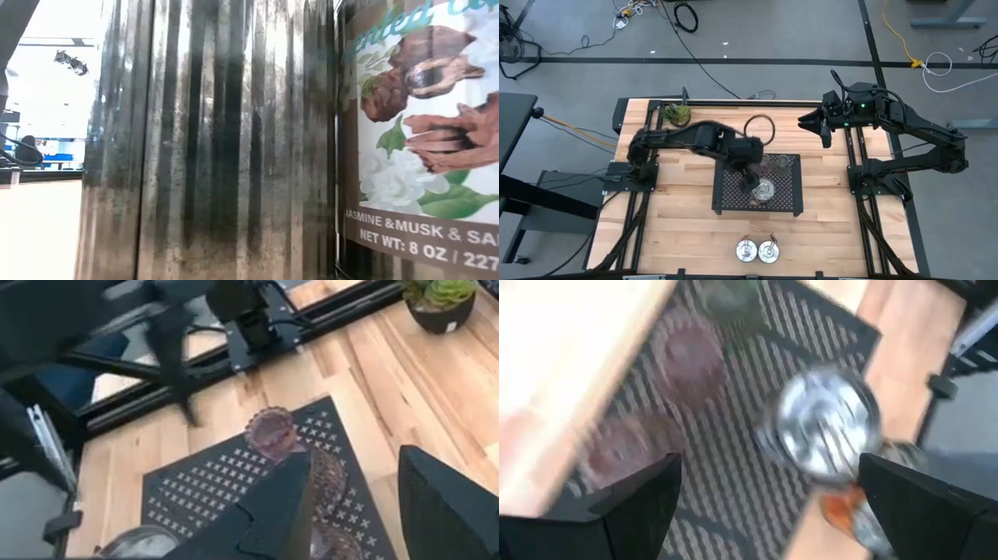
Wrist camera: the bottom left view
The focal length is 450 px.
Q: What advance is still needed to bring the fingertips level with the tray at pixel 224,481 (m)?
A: 0.278m.
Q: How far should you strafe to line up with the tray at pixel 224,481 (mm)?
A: Left 101mm.
